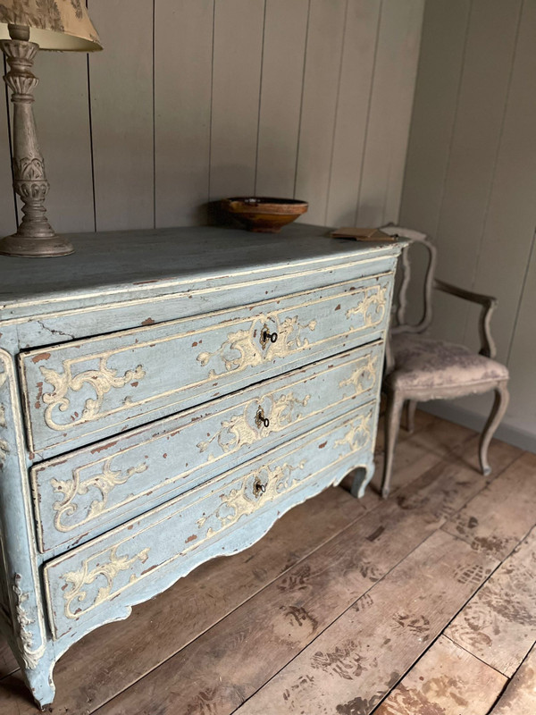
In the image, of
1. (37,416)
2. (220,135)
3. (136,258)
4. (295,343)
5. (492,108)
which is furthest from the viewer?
(492,108)

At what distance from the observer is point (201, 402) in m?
1.32

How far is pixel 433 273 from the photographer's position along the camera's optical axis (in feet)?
8.19

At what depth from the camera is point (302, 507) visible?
2055 millimetres

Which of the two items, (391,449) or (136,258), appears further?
(391,449)

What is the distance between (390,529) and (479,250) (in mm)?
1382

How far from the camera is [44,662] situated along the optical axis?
1.22 meters

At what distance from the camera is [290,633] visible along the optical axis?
1.52m

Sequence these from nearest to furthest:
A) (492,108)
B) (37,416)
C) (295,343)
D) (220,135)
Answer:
(37,416) < (295,343) < (220,135) < (492,108)

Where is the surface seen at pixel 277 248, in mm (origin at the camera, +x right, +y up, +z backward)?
(26, 303, -1528)

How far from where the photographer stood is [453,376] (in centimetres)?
212

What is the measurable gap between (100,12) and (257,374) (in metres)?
1.08

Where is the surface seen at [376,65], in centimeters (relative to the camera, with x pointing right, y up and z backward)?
(47, 126, -237)

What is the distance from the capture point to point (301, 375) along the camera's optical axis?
158 centimetres

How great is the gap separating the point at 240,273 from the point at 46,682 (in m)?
1.02

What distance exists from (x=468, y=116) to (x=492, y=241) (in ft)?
1.89

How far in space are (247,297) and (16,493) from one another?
26.0 inches

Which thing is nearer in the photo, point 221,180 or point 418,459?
point 221,180

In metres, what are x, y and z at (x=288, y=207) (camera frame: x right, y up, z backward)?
(0.07, 0.47, -1.71)

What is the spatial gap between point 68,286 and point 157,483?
53cm

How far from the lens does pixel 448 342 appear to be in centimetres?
236

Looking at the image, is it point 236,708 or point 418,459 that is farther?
point 418,459

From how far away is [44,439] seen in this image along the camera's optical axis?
1.05 m
